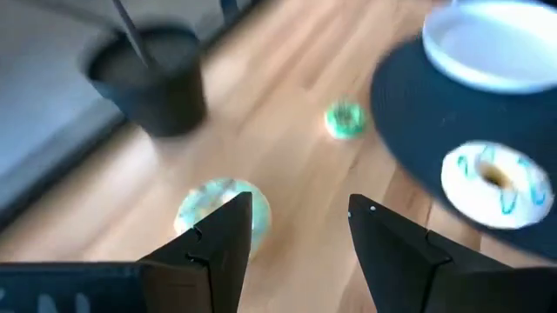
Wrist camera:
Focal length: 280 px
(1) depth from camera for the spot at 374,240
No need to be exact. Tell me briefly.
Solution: It's about 3 in away.
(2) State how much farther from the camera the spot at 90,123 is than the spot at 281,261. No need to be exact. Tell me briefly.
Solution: 4 in, approximately.
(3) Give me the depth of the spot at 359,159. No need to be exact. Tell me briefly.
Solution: It's about 12 in away.
